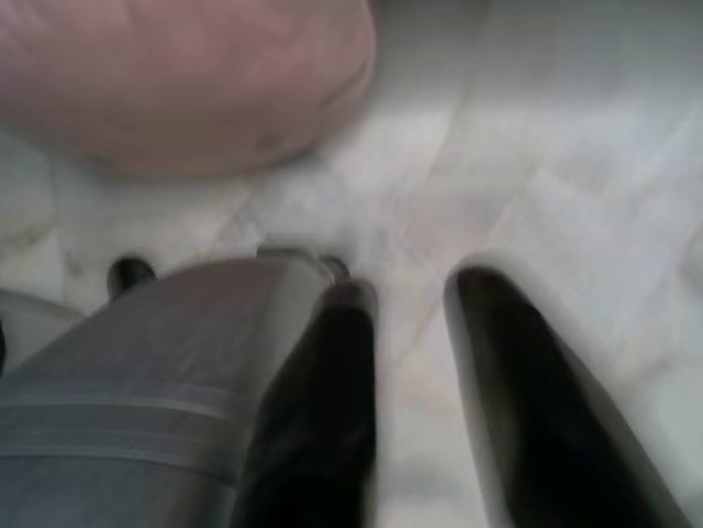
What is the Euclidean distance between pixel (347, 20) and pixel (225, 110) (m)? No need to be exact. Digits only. 0.13
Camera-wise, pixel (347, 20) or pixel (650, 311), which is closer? pixel (347, 20)
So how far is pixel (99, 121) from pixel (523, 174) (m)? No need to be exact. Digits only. 0.51
